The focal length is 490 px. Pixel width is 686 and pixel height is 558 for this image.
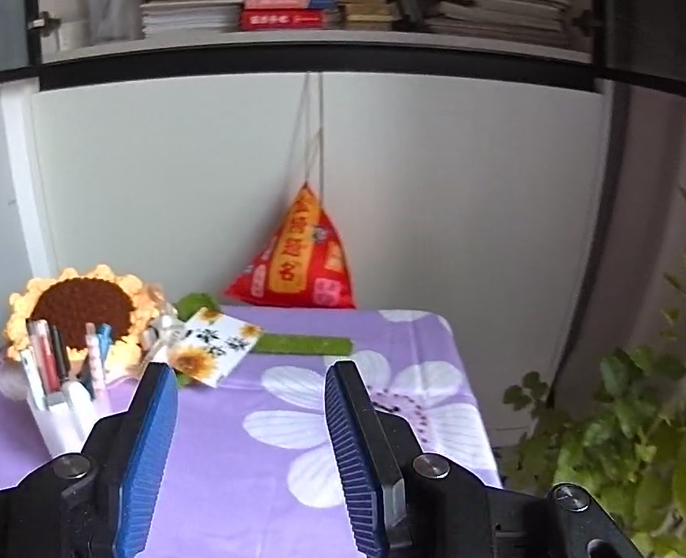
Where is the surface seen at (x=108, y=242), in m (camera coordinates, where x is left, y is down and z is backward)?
(0.434, -0.065, -0.828)

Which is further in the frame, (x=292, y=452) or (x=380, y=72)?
(x=380, y=72)

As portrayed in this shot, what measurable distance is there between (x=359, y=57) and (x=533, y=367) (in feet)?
2.40

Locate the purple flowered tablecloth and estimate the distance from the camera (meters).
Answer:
(257, 522), 0.362 meters

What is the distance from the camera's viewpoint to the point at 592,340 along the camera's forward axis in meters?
0.94

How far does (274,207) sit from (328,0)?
0.36 m

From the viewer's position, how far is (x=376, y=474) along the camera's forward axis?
0.266 feet

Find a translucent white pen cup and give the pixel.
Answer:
(69, 419)

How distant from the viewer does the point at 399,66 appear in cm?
74.0

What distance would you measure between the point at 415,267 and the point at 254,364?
1.390ft

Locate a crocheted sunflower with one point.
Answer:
[84,313]

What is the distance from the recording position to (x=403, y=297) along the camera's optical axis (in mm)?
910

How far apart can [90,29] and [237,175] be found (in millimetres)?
388

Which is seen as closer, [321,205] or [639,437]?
[639,437]

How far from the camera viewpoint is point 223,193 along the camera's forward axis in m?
0.80

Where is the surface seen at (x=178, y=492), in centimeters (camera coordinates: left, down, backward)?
(13.6, 18.9, -37.8)

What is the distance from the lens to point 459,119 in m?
0.77

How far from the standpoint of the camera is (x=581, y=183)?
0.83 meters

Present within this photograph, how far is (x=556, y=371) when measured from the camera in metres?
1.03

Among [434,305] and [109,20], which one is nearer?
[109,20]
